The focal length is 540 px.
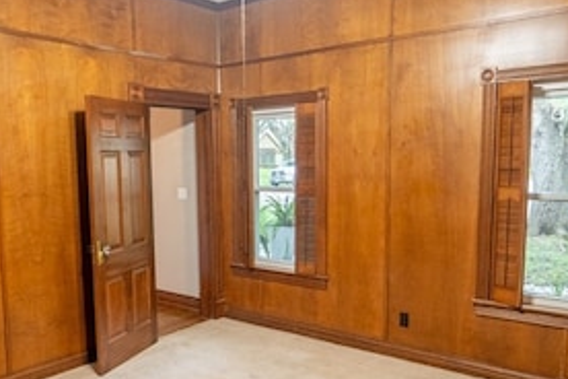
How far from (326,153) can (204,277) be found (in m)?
1.68

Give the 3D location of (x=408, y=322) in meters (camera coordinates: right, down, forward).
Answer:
(0.90, 1.00, 4.12)

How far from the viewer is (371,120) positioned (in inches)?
166

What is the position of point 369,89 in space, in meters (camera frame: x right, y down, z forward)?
(0.61, -0.74, 4.22)

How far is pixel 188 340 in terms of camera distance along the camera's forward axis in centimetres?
445

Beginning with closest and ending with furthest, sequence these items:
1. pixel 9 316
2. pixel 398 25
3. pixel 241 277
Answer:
pixel 9 316 < pixel 398 25 < pixel 241 277

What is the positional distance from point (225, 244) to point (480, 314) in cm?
233

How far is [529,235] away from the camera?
3762mm

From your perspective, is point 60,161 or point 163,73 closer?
point 60,161

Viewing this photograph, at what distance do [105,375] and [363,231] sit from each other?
2.20 metres

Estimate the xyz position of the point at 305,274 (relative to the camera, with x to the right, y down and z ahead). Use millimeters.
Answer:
(159, 739, 4642)

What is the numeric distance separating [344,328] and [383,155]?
143cm

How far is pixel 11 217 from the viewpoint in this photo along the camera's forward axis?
3404 millimetres

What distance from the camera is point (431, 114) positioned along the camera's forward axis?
13.0ft

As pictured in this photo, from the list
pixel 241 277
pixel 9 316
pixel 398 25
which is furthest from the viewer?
pixel 241 277

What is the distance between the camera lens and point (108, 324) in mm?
3763

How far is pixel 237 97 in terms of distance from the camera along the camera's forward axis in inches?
194

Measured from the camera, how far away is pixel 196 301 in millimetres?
5290

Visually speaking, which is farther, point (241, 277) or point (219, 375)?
point (241, 277)

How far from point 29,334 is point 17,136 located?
1345mm

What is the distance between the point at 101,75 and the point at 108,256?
1.36 metres

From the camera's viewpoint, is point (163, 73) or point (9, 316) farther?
point (163, 73)

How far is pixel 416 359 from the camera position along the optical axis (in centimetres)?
407
